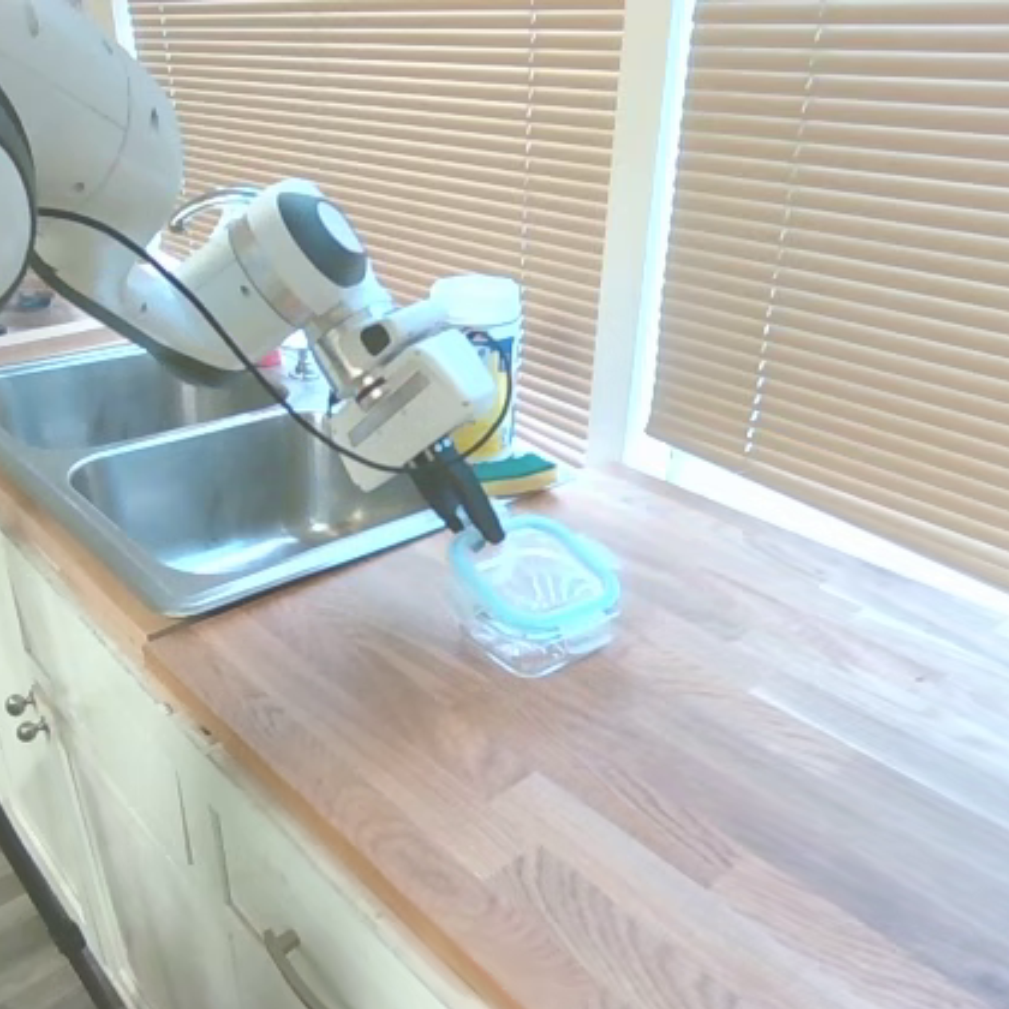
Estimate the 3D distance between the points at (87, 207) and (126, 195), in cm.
2.2
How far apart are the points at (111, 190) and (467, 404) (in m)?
0.33
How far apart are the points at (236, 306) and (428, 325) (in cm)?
15.2
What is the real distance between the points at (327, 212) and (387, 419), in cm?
18.3
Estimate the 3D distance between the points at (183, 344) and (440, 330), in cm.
20.1
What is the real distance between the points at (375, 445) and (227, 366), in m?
0.17
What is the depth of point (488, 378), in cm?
76.3
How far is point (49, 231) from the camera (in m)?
0.54
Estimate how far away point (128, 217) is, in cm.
54.2
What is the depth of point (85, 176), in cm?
50.1
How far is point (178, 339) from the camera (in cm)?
72.2
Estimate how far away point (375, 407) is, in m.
0.85
